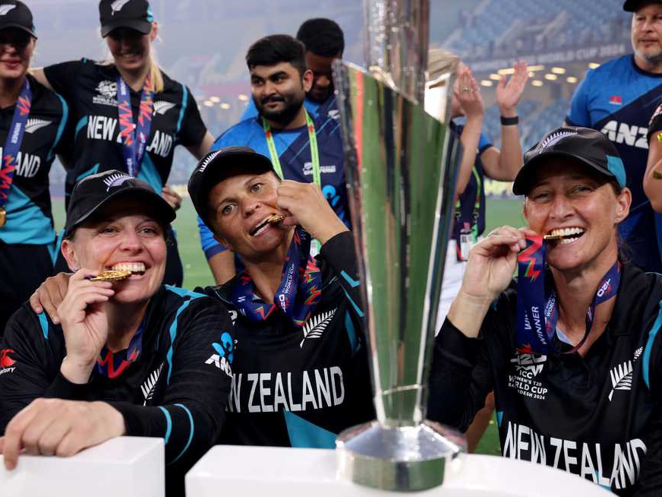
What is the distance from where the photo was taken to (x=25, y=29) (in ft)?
8.73

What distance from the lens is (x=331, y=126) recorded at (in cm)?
296

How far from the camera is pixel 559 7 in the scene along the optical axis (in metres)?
18.8

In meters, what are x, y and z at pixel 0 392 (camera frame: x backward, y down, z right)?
(-1.56, 0.28, -0.65)

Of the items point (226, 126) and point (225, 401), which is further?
point (226, 126)

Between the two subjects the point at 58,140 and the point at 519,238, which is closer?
the point at 519,238

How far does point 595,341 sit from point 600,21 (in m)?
17.9

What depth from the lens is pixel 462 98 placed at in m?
3.24

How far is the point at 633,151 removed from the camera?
2.81m

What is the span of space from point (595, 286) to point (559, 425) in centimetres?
27

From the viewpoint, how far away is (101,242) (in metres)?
1.66

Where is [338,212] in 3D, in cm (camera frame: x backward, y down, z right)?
(-275, -12, 3)

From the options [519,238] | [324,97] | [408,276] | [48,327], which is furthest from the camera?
[324,97]

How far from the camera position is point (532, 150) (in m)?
1.57

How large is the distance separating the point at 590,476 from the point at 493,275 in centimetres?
40

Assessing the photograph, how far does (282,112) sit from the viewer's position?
285 centimetres

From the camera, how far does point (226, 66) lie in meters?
21.1

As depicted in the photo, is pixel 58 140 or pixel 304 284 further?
pixel 58 140

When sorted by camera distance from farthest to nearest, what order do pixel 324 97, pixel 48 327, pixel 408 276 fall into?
pixel 324 97
pixel 48 327
pixel 408 276

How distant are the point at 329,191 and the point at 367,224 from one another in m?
2.25

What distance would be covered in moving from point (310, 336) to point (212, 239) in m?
1.16

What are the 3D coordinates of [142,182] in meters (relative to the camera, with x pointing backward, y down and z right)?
(-1.69, -0.14, -0.40)

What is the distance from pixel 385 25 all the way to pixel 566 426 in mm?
1107
